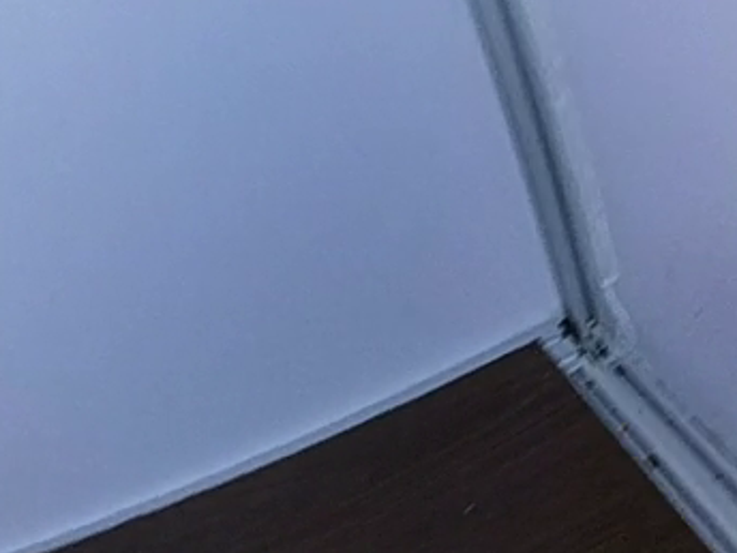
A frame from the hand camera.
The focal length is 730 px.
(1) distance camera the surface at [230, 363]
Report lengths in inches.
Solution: Roughly 21.4 inches.
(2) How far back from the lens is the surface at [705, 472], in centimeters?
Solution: Roughly 41.3 centimeters.
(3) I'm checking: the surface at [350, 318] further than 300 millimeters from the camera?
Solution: Yes.
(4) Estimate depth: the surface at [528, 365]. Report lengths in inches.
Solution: Roughly 22.4 inches.
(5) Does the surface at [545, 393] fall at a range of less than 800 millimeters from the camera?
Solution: Yes.
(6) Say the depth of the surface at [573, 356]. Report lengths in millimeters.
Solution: Roughly 556 millimeters.
